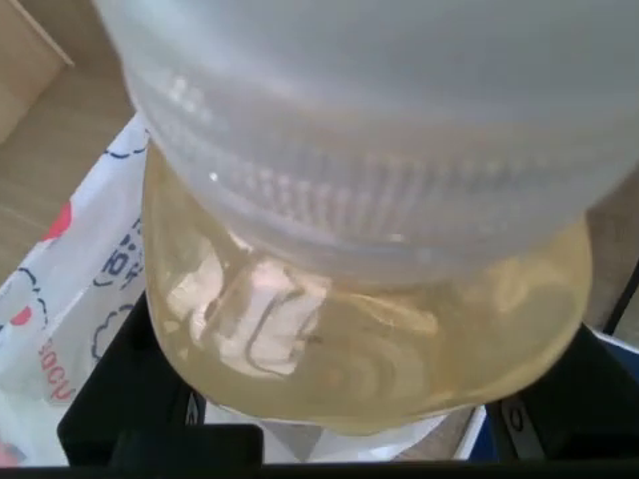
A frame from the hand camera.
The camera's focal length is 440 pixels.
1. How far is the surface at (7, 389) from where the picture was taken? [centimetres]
22.0
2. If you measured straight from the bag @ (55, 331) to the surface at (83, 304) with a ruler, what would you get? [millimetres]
28
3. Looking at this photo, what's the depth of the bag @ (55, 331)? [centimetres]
24.3
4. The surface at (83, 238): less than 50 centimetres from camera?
Yes.
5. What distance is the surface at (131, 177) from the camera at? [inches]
9.3
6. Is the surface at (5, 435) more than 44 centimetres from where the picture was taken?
No.
